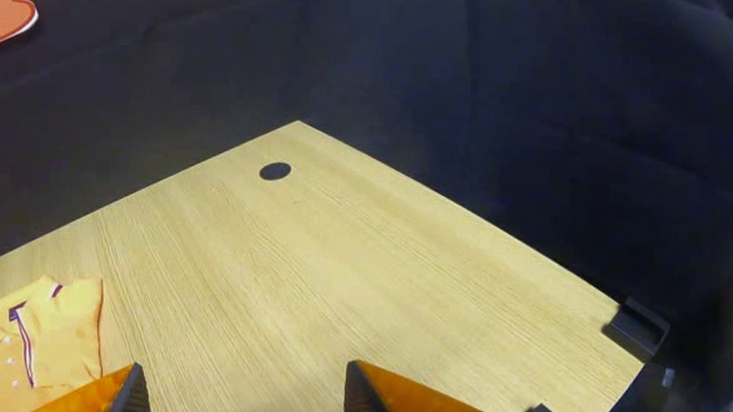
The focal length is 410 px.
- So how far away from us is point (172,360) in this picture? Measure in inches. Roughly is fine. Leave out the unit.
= 14
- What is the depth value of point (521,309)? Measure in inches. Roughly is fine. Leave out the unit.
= 15
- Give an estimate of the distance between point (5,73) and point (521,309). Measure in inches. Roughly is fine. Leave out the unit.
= 29
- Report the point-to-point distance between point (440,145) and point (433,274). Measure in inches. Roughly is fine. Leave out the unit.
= 16
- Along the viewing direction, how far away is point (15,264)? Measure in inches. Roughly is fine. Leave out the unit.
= 18
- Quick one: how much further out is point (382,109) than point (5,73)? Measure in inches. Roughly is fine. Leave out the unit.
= 17
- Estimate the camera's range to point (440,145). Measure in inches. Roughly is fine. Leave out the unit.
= 31
